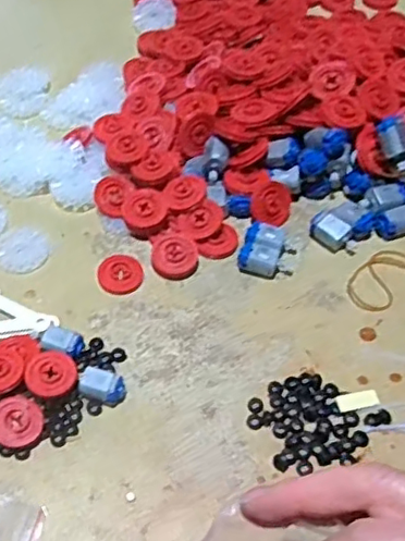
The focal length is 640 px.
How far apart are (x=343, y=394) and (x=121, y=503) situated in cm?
15.4

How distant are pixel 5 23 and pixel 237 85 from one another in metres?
0.256

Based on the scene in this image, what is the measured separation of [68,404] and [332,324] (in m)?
0.184

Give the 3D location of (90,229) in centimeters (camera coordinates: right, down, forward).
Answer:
(-8.5, -2.9, 48.8)

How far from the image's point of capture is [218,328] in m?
0.440

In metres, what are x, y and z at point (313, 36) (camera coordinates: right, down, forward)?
(0.084, -0.183, 0.584)

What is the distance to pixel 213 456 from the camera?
14.98 inches

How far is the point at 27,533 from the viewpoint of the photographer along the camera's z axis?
1.124 feet

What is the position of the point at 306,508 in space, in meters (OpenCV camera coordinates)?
(0.040, 0.093, 0.245)

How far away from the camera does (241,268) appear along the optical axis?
468 millimetres

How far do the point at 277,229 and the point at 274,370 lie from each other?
0.108 m

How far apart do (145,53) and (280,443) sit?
37.7cm

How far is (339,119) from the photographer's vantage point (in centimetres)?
49.6

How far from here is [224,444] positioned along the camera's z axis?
1.265 feet

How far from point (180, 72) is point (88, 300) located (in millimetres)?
236

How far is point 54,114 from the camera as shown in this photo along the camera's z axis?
1.815 ft

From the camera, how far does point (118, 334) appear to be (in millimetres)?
432

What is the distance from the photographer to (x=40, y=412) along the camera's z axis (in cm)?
38.0
